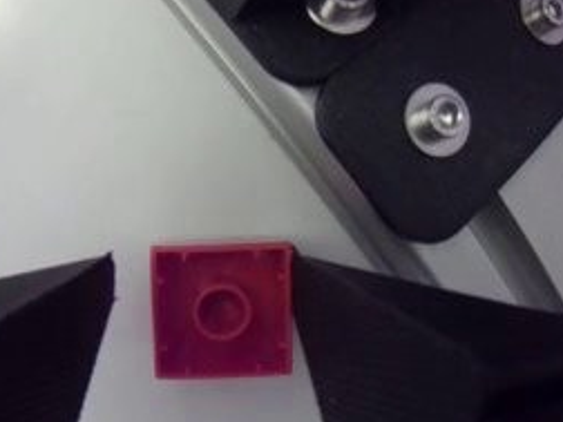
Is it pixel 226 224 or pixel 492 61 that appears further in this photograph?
pixel 226 224

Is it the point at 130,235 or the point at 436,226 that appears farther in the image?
the point at 130,235

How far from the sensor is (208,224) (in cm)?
13.6

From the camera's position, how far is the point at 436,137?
95 millimetres

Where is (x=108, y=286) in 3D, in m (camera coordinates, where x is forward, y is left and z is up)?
(0.103, 0.036, -0.017)

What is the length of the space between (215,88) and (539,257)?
9.5 cm

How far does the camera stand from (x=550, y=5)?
0.324 ft

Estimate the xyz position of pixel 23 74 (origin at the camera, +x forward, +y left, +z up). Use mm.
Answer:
(127, 73, 38)

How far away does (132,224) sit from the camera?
0.133 m

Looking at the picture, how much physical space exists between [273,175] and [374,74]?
0.050 metres

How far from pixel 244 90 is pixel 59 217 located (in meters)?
0.062

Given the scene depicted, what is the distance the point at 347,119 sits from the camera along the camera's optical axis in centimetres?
9.5

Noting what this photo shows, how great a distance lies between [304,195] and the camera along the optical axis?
13.9 cm

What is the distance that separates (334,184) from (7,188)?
3.56 inches

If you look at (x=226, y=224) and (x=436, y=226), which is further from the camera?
(x=226, y=224)

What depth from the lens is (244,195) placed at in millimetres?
137

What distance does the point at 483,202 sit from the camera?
0.099 meters

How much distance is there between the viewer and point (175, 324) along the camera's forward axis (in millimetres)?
116

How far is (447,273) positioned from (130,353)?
0.281 feet

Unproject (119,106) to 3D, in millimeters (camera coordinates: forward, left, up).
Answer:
(132, 44, 28)

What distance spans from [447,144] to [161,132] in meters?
0.076
